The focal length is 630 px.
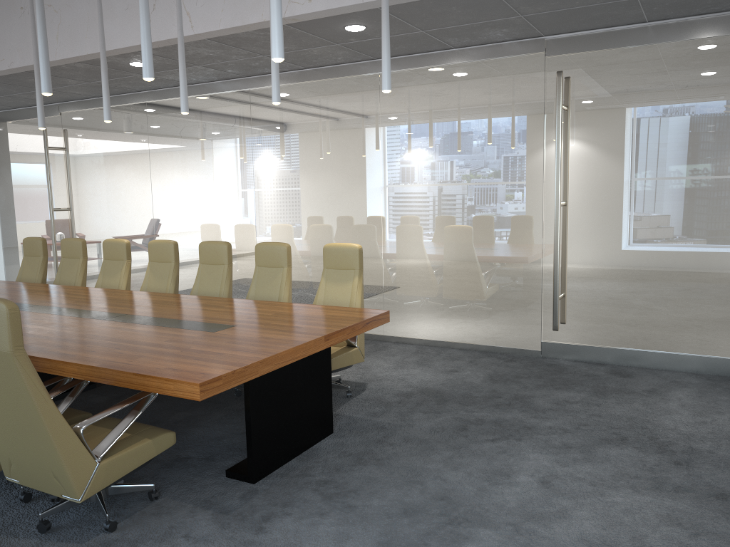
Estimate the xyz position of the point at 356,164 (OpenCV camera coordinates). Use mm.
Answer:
(-113, -1387, 8013)

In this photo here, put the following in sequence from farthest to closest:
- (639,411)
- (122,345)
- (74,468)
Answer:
(639,411) > (122,345) > (74,468)

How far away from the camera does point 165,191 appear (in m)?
9.65

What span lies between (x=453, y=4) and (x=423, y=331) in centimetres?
386

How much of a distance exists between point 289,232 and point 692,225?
16.0ft

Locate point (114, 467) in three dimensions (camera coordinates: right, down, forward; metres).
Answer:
(-1.42, 1.10, 3.57)

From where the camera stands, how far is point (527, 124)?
273 inches

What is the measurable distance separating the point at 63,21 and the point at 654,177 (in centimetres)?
665

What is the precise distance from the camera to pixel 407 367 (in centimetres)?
690

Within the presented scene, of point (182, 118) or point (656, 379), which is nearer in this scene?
point (656, 379)

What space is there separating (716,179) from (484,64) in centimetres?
269

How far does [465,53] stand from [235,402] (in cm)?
455

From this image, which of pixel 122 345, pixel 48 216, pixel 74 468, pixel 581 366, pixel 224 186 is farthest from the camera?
pixel 48 216

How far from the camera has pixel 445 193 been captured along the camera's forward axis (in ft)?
24.6

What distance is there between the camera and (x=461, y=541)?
3.44 m

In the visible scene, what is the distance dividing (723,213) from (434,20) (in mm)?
3376

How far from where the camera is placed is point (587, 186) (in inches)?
265

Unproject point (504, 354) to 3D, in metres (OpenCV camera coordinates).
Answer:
(1.62, 0.94, 7.35)

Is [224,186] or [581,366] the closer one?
[581,366]

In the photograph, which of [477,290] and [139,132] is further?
[139,132]

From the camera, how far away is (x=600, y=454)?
453 cm

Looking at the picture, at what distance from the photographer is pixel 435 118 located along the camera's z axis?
743 centimetres

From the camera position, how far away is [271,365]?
3.96m
